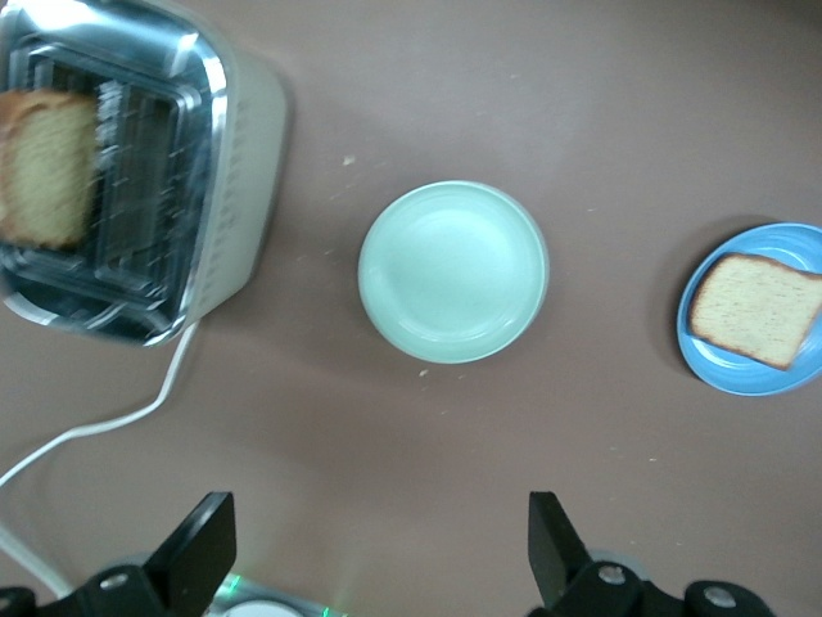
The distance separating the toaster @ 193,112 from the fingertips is 30.2 centimetres.
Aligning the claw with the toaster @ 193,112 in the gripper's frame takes 14.3 centimetres left and 18.4 centimetres up.
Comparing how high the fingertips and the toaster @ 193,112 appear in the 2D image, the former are lower.
